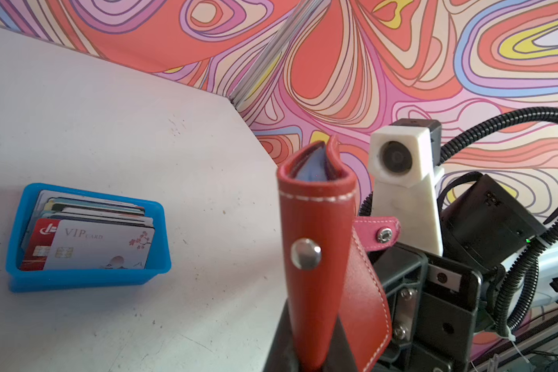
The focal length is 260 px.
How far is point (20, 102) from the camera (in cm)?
34.7
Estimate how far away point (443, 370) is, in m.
0.145
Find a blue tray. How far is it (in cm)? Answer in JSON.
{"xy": [48, 278], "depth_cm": 22.6}
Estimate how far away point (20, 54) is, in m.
0.397
